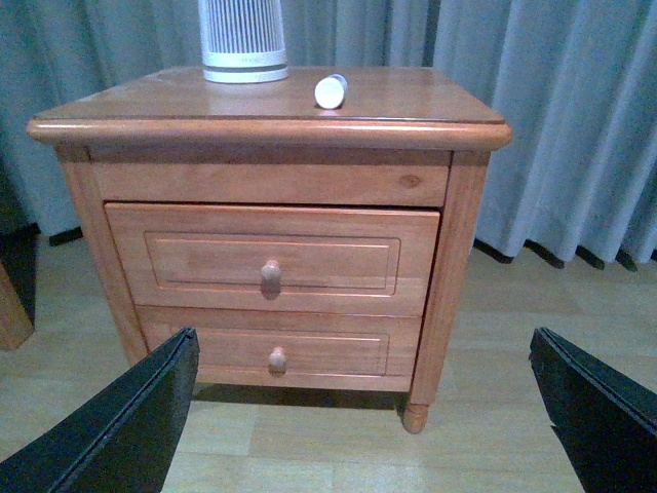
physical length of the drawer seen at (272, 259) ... 36.7 cm
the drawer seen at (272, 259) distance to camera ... 47.8 cm
